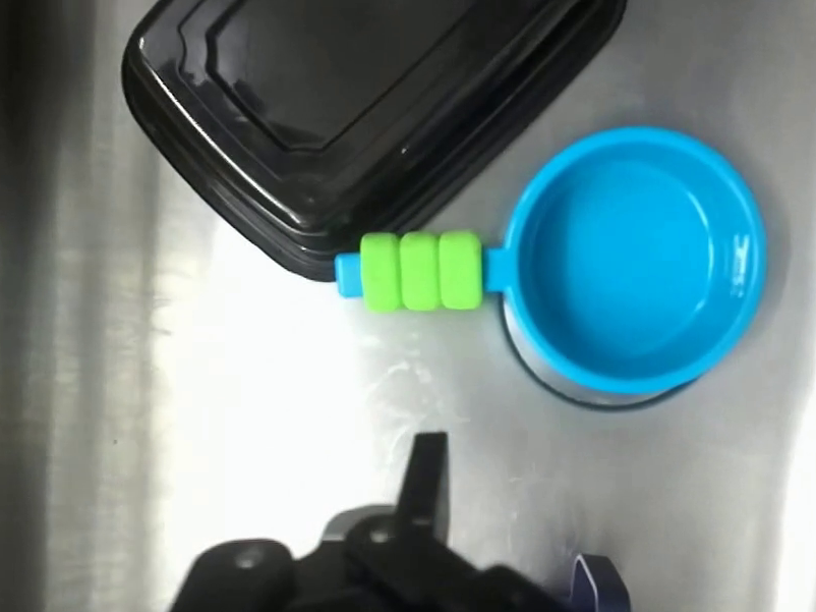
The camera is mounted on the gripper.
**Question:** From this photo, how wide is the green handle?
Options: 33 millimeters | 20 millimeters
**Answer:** 33 millimeters

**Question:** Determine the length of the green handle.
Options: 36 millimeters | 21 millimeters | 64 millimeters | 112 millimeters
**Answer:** 64 millimeters

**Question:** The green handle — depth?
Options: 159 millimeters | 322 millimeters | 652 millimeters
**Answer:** 322 millimeters

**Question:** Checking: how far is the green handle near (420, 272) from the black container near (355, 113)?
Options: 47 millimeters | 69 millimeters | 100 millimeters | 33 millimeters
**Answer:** 69 millimeters

